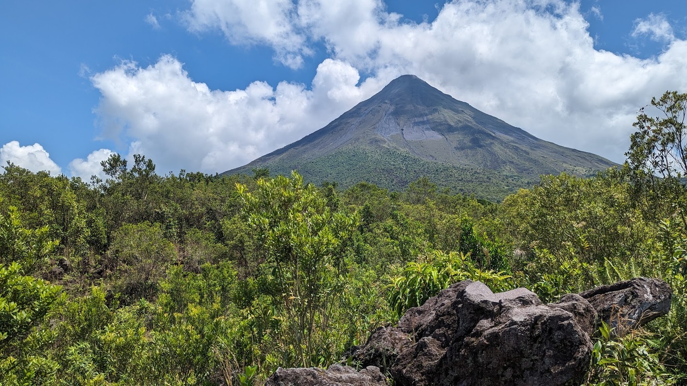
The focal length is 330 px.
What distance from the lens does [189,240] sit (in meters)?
24.9

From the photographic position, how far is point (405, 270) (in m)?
6.03

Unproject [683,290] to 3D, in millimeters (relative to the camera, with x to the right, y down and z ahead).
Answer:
(4180, 1197, 4000)

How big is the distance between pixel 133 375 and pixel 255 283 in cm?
466

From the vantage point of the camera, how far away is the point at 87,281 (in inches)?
765

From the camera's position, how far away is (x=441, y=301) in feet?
15.0

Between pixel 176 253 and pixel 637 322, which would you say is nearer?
pixel 637 322

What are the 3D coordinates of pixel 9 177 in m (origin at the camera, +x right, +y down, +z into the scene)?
(-19.97, -0.92, 19.47)

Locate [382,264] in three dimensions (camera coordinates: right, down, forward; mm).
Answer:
(2139, 3916, 17906)

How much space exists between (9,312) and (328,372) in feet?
15.0

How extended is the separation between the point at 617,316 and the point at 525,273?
5.57 m

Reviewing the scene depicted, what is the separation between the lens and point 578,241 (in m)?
8.37

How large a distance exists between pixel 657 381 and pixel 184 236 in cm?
2978

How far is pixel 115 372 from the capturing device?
312 inches

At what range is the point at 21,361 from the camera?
5.60m

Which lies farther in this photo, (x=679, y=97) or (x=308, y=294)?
(x=679, y=97)

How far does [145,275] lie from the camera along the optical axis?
19.5 metres

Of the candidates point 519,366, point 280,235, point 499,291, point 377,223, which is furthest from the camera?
point 377,223

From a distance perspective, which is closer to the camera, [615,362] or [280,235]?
[615,362]

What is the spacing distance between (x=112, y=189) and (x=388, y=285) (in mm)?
29887

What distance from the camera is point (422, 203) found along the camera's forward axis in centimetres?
4591

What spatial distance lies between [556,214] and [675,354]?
8757 millimetres

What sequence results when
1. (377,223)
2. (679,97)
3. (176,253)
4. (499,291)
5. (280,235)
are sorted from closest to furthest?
(280,235) < (499,291) < (679,97) < (176,253) < (377,223)
